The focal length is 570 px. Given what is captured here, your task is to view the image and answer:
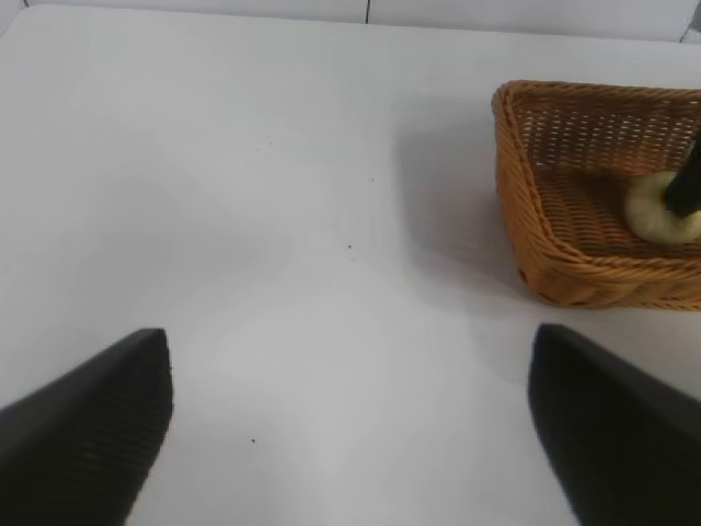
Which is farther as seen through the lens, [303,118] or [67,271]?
[303,118]

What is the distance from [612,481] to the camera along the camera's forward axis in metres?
0.09

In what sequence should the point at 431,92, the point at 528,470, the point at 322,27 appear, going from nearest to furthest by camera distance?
the point at 528,470, the point at 431,92, the point at 322,27

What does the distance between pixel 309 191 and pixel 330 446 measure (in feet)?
0.73

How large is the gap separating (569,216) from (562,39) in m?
0.31

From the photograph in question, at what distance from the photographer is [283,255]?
435 millimetres

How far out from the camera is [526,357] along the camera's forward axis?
396 mm

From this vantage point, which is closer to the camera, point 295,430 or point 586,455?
point 586,455

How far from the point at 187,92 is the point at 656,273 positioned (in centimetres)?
44.1

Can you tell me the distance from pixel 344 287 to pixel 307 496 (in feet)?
0.49

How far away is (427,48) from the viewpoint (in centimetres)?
65.0

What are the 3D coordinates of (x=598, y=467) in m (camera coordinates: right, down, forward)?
(0.041, 0.037, 0.096)

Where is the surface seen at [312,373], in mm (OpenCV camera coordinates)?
(-30, 83, 374)

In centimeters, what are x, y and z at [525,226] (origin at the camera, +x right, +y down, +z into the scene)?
(11.4, -1.5, 38.7)

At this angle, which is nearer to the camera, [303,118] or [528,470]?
[528,470]

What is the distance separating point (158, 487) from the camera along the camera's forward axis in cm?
32.2

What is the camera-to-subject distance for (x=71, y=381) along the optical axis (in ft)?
0.30

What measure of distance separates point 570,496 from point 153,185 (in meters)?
0.43

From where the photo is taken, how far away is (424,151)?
1.744 ft

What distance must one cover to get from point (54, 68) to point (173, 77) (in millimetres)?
116

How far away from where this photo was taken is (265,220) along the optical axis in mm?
457

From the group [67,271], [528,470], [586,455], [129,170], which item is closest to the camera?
[586,455]

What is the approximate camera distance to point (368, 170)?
508 mm
